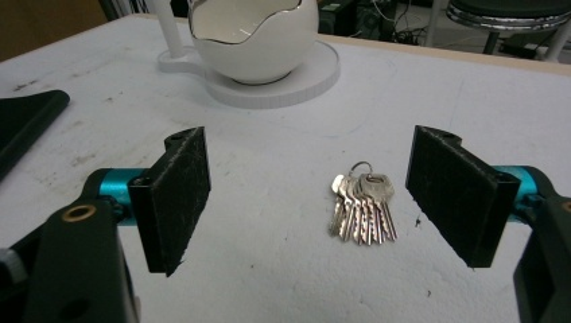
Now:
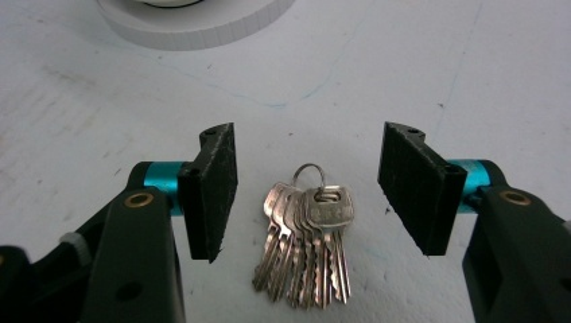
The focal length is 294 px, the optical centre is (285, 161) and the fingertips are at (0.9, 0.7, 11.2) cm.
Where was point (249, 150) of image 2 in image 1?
[317, 161]
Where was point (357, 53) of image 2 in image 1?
[383, 108]
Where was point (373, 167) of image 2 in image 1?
[402, 173]
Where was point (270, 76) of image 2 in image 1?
[325, 121]
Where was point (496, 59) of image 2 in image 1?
[478, 110]
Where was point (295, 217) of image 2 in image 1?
[354, 191]
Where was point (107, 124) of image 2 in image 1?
[217, 148]
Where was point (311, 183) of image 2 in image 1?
[364, 171]
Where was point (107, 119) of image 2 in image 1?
[216, 145]
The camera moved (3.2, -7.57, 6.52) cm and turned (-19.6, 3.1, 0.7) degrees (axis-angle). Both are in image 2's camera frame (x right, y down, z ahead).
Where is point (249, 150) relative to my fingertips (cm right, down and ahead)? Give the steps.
Match in image 1: (317, 161)
Lens distortion: small
Without the rotation = (317, 161) rotated by (19.6, -3.1, -0.7) degrees = (302, 56)
Shift in y = 56 - 150 = -94 px
Pixels from centre = 56 - 161 = -105 px
Depth = (focal length * move down - pixels from centre * move ahead) / shift = (294 * (-7.57) - (-105) * 6.52) / (-94) = (-2225.58 - (-684.6)) / (-94) = -1540.98 / (-94) = 16.4 cm
Right of the camera = (x - centre x) * depth / focal length = (249 - 285) * 16.4 / 294 = -2.0 cm
Down from the camera = (y - centre y) * depth / focal length = (150 - 161) * 16.4 / 294 = -0.6 cm
Offset = (right, down, depth) - fingertips = (-2.0, -0.6, 16.4) - (0.9, 0.7, 11.2) = (-2.9, -1.3, 5.2) cm
Would closing now pinch that exact spot? no
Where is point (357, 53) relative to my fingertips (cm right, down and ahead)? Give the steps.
Match in image 1: (383, 108)
Lens distortion: small
Without the rotation = (383, 108) rotated by (19.6, -3.1, -0.7) degrees = (376, -7)
Shift in y = -7 - 53 = -60 px
Pixels from centre = -7 - 161 = -168 px
Depth = (focal length * move down - pixels from centre * move ahead) / shift = (294 * (-7.57) - (-168) * 6.52) / (-60) = (-2225.58 - (-1095.36)) / (-60) = -1130.22 / (-60) = 18.8 cm
Right of the camera = (x - centre x) * depth / focal length = (357 - 285) * 18.8 / 294 = 4.6 cm
Down from the camera = (y - centre y) * depth / focal length = (53 - 161) * 18.8 / 294 = -6.9 cm
Offset = (right, down, depth) - fingertips = (4.6, -6.9, 18.8) - (0.9, 0.7, 11.2) = (3.7, -7.6, 7.6) cm
Would closing now pinch that exact spot? no
